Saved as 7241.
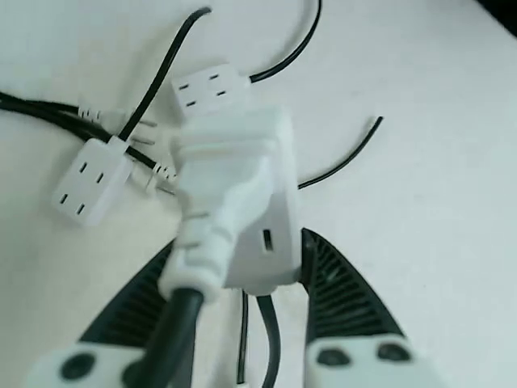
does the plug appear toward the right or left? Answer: left
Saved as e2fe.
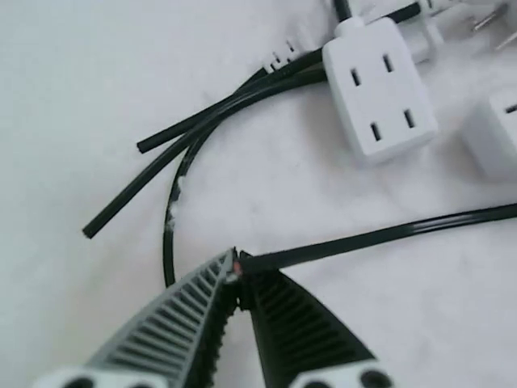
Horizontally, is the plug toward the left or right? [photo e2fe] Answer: right
